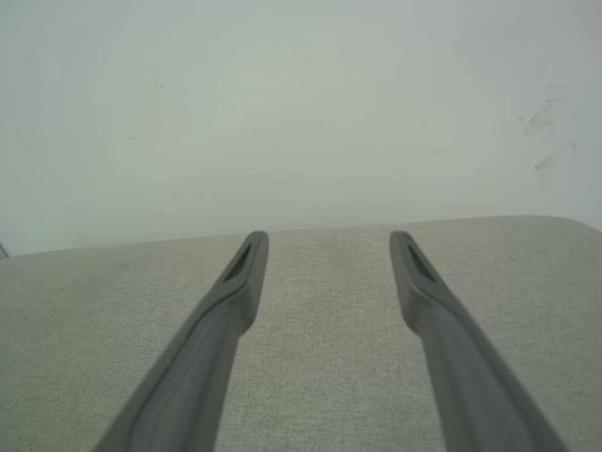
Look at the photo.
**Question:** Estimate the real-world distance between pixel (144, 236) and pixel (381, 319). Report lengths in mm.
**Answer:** 705

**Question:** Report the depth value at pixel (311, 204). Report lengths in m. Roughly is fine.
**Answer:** 0.69

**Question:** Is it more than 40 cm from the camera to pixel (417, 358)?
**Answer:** Nope.

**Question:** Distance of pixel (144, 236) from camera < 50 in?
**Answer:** Yep.

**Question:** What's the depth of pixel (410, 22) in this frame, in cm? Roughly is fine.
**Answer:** 51

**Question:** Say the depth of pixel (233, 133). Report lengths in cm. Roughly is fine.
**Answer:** 65

